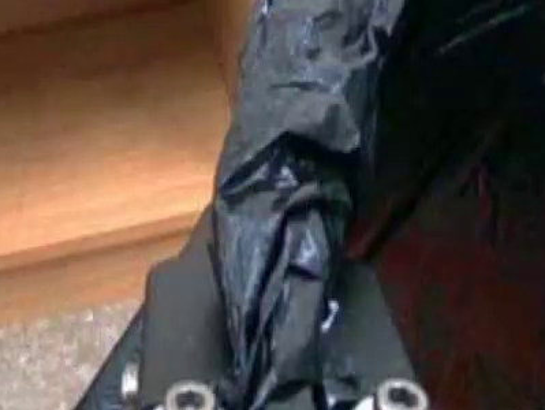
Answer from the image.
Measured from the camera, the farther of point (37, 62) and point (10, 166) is point (37, 62).
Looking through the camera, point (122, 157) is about 60.2 cm away.
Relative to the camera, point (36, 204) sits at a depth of 56.4 cm.
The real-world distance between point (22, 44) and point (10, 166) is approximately 18.6 cm.
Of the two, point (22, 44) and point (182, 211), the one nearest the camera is point (182, 211).
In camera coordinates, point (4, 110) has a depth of 65.9 cm.
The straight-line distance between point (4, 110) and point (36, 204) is 13.7 cm.
